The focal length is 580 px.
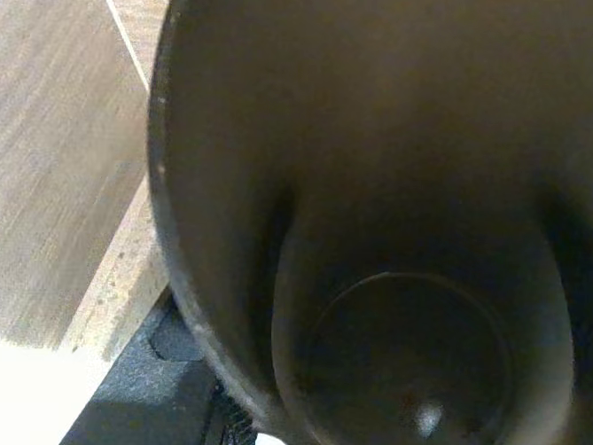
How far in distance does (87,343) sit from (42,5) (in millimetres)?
109

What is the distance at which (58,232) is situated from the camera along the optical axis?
0.650ft

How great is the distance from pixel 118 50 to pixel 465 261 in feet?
0.534

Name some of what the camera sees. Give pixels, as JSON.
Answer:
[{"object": "dark cup", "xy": [477, 158]}]

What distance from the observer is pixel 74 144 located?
20.1 cm

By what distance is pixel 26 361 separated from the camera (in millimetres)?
189

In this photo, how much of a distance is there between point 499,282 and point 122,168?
16.8cm

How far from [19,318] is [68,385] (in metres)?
0.030

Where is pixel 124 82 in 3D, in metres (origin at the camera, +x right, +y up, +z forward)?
(-0.063, 0.052, 0.225)

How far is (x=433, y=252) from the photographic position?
11.0 centimetres

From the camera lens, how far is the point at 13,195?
0.177 m

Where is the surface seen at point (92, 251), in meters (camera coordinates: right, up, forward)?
(-0.072, -0.011, 0.217)

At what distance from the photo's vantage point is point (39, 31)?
0.588ft

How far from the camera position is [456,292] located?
11.5cm

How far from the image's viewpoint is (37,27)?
0.178 m

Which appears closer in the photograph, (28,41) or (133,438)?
(133,438)
